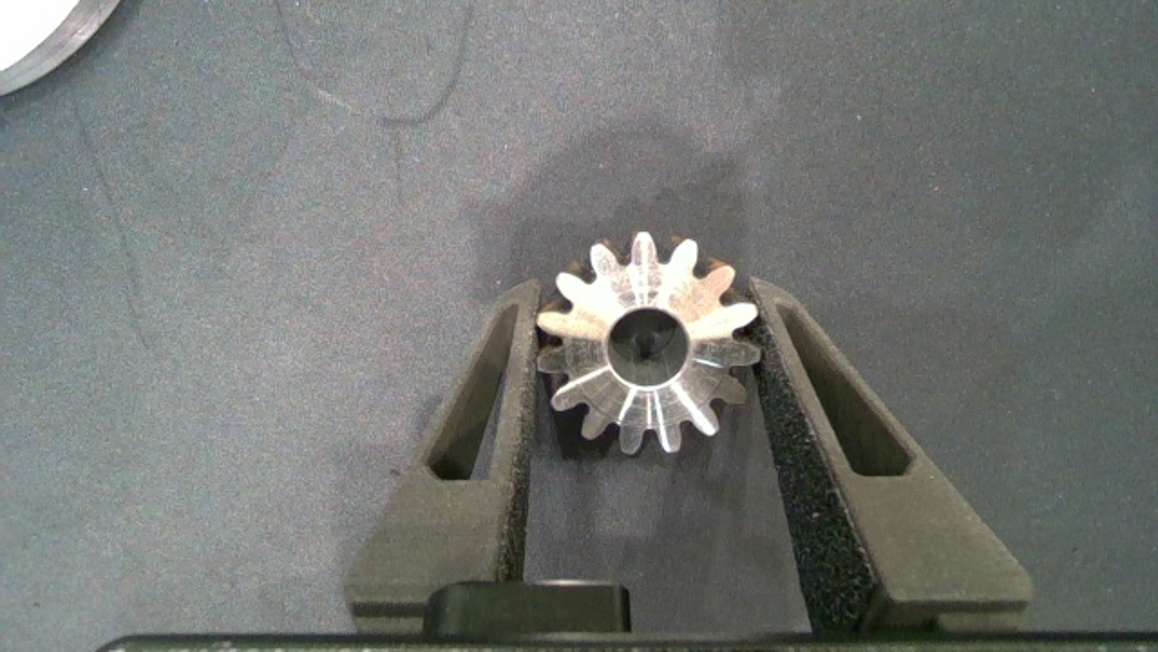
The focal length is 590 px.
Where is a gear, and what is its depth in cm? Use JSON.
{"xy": [645, 355], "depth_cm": 11.5}
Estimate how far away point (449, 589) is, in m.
0.060
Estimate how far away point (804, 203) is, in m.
0.125
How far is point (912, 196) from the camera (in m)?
0.124
